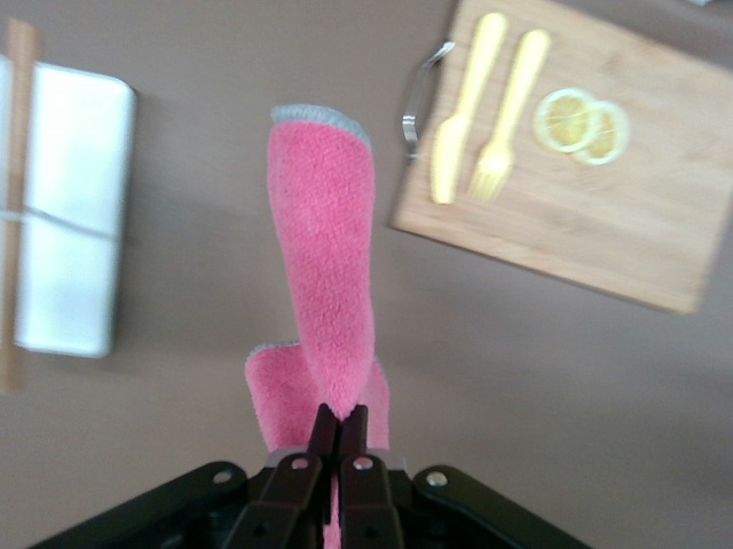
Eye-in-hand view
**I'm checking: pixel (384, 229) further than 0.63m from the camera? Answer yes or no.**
no

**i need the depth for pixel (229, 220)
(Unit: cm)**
Its depth is about 40.5cm.

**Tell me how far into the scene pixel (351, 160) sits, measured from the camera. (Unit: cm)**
Estimated at 14.7cm.

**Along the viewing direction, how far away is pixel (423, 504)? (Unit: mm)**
Around 106mm.

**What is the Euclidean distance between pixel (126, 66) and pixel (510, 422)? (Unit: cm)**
It comes to 49.7cm.

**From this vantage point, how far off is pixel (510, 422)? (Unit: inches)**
That's 18.4in.

